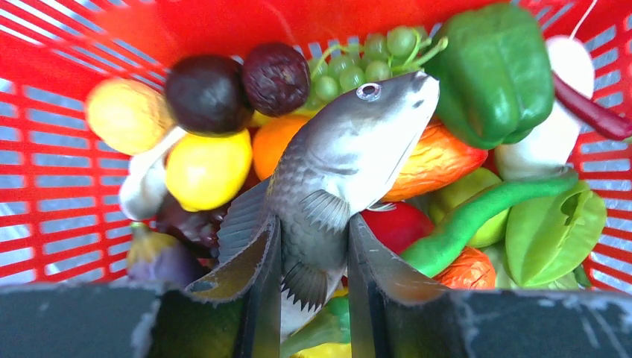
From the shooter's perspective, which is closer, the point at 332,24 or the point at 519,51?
the point at 519,51

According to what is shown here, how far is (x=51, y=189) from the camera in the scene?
0.745ft

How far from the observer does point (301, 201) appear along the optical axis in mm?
132

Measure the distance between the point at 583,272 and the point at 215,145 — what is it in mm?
315

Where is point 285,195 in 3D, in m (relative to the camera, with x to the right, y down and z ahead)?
(-0.015, 0.006, 0.137)

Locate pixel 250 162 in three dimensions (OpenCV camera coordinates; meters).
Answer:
(-0.062, -0.015, 0.280)

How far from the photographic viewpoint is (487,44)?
192mm

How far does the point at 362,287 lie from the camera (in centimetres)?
8.3

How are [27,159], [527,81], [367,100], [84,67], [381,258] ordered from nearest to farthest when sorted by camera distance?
[381,258] < [367,100] < [527,81] < [27,159] < [84,67]

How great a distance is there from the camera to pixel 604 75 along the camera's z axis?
0.224 metres

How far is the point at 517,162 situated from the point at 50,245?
1.165 ft

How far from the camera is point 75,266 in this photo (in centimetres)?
23.9

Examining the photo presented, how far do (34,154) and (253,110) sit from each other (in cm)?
15.2

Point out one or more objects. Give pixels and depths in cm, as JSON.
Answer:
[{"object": "grey toy fish", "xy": [350, 149], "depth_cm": 13.0}]

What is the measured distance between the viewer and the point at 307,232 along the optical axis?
0.128 meters

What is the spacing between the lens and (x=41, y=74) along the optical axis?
22.1 cm

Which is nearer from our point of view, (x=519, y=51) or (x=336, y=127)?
(x=336, y=127)

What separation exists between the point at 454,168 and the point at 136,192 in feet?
0.843
